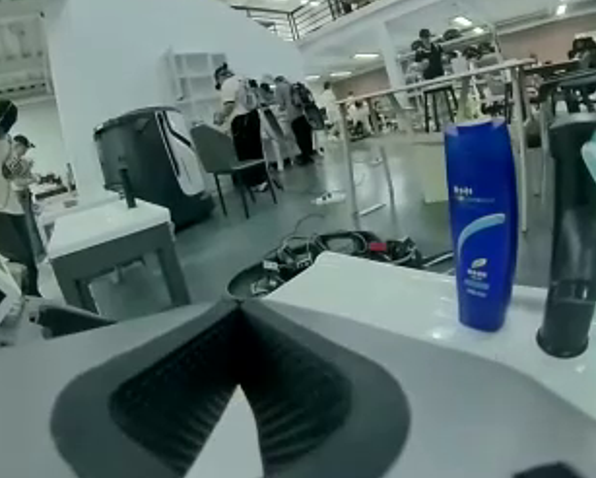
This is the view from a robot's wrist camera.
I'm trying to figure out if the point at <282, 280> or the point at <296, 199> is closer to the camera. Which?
point at <282, 280>
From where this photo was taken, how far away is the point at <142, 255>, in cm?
88.9
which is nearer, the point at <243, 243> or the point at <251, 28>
point at <243, 243>
